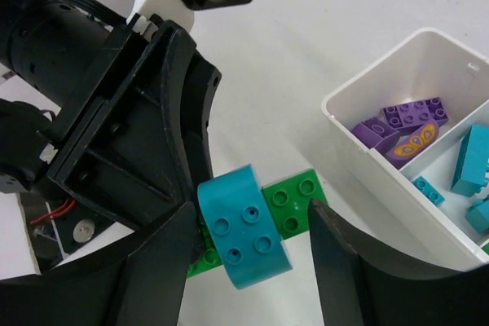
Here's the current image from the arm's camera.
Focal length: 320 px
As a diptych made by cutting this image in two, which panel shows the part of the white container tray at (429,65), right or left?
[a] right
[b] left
[a]
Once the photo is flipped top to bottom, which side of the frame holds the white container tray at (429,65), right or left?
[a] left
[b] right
[b]
